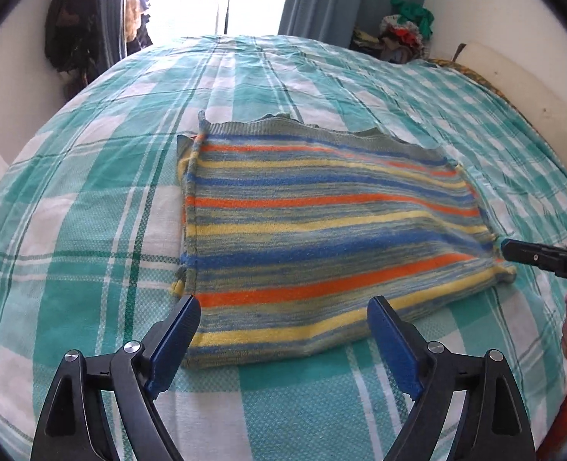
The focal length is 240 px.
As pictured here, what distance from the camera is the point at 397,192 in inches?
8.22

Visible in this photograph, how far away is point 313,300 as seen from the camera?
0.140 meters

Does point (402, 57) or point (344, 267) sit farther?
point (402, 57)

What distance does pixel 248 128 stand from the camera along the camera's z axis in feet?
0.797

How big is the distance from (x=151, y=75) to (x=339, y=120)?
425mm

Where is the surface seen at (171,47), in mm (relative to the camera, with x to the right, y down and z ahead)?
(-404, -666, 593)

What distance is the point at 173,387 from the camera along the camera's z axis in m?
0.100

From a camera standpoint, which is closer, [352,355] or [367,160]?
[352,355]

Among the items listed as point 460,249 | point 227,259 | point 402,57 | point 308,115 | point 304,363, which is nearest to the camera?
point 304,363

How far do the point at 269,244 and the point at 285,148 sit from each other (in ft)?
0.372

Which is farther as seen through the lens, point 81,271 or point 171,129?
point 171,129

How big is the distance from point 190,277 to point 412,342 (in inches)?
4.88

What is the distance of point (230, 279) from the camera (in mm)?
143

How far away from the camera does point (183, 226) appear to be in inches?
6.55

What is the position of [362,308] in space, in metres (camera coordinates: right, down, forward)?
(0.050, 0.049, 0.138)

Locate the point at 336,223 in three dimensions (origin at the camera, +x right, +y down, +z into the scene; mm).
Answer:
(39, -5, 175)

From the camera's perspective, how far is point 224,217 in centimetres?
16.8

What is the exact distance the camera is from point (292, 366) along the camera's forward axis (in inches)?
4.64

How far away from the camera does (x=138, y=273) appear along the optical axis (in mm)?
137

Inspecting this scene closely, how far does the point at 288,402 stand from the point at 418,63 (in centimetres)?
176.8

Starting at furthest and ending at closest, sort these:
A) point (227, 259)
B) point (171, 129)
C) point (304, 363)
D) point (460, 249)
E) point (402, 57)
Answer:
point (402, 57) > point (171, 129) > point (460, 249) > point (227, 259) > point (304, 363)

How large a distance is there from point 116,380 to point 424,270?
19.0cm

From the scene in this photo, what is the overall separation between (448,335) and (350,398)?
0.086m
